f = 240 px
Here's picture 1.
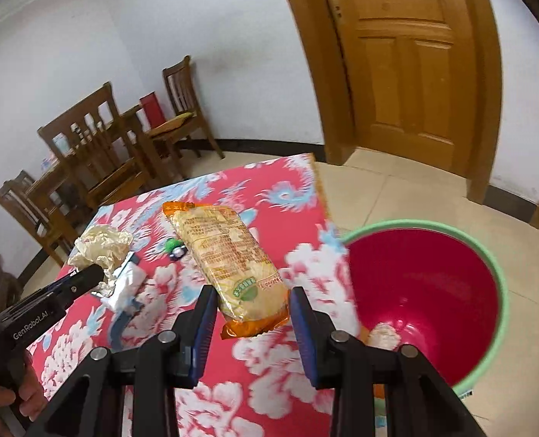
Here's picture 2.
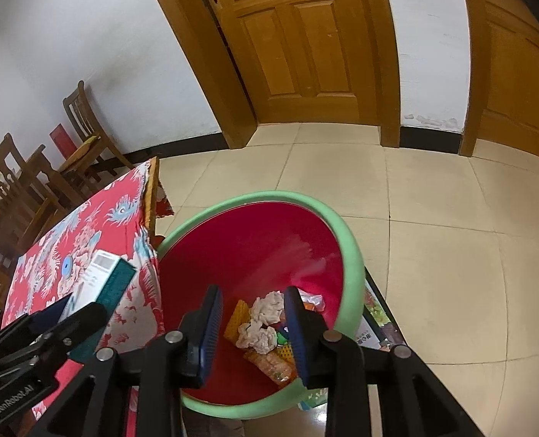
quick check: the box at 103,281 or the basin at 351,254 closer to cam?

The box

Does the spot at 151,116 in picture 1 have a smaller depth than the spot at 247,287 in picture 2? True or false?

False

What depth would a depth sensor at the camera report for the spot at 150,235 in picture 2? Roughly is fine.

26 cm

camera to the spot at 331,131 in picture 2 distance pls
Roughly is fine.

125 cm

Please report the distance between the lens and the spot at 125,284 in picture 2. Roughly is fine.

14 cm

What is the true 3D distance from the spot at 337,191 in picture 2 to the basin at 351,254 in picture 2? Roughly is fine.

84 cm

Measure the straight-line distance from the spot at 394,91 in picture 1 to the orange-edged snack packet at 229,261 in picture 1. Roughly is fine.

141 cm

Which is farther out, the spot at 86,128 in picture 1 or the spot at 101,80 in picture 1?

The spot at 101,80 in picture 1

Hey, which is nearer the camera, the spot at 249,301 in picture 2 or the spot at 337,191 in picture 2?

The spot at 249,301 in picture 2

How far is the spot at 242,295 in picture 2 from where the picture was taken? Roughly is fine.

39 cm

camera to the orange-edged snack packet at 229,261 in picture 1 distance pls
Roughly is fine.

12 cm

